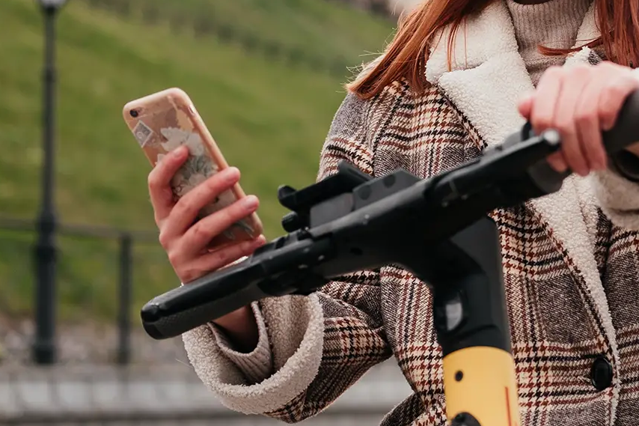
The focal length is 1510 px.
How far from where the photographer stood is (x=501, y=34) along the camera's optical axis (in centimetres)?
216

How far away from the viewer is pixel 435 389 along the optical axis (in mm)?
1986

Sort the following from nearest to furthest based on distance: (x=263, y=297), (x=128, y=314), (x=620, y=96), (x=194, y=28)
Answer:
1. (x=620, y=96)
2. (x=263, y=297)
3. (x=128, y=314)
4. (x=194, y=28)

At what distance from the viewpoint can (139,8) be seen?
110 feet

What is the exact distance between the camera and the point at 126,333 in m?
11.1

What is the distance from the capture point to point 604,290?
1.95m

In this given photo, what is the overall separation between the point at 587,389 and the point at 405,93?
580 mm

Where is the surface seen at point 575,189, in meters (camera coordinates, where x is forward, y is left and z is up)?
(1.99, -0.34, 0.03)

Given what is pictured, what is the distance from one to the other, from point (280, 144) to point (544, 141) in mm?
24391

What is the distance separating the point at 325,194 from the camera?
5.17ft

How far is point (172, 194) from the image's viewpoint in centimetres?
188

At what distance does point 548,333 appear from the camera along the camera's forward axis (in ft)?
6.31

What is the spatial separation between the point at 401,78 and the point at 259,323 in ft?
1.49

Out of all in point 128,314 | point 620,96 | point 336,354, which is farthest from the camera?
point 128,314

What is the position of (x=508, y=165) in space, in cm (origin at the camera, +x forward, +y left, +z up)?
(142, -18, 5)

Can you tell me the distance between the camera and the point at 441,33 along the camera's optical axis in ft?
7.38

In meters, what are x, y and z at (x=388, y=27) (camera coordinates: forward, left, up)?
(45.01, -2.06, 5.55)

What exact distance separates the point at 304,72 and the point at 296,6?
9.63 m

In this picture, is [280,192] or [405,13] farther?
[405,13]

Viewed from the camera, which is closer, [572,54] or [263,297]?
[263,297]

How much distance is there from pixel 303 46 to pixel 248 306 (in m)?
37.4

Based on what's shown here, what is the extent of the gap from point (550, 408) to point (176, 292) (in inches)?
20.0

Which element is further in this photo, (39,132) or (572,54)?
(39,132)
